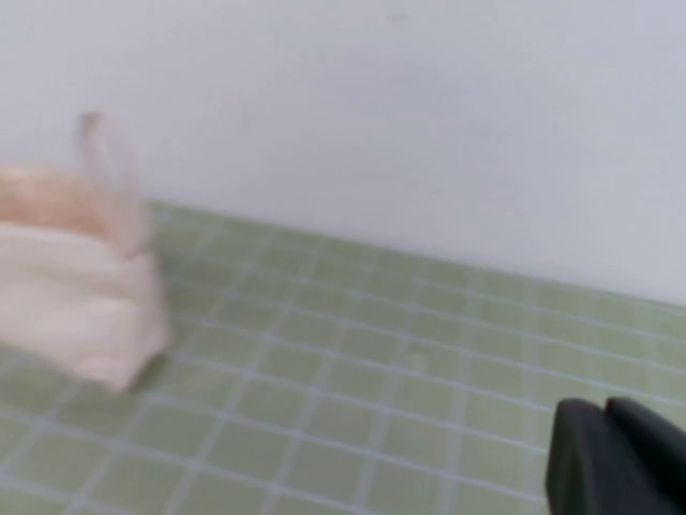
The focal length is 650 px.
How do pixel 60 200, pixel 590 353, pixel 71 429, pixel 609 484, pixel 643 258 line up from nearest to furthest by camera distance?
pixel 609 484 → pixel 71 429 → pixel 60 200 → pixel 590 353 → pixel 643 258

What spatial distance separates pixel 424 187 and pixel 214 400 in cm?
26.8

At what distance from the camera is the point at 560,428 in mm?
112

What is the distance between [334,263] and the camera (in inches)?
22.50

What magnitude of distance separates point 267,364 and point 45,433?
14.5cm

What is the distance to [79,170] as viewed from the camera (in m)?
0.633

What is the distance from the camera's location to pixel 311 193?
597mm

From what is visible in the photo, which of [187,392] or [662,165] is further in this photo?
[662,165]

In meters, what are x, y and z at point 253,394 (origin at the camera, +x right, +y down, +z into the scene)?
(-0.058, 0.082, 0.433)

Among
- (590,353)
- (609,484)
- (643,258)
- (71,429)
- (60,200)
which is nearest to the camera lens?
(609,484)

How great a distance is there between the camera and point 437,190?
0.573 meters

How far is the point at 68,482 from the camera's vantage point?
360mm

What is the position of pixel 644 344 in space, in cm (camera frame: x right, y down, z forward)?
(24.9, 6.0, 53.8)

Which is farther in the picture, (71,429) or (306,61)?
(306,61)

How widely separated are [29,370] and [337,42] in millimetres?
330

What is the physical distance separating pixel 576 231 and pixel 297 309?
0.255 m

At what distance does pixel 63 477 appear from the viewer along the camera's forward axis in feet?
1.188

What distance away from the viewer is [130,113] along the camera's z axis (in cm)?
58.9

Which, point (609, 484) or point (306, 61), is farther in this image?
point (306, 61)

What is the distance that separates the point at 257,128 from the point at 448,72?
0.561 ft

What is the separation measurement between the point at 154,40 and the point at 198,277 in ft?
0.668

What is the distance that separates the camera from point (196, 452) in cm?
38.9

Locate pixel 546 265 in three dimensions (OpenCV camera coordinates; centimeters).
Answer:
(18.6, -0.5, 59.3)
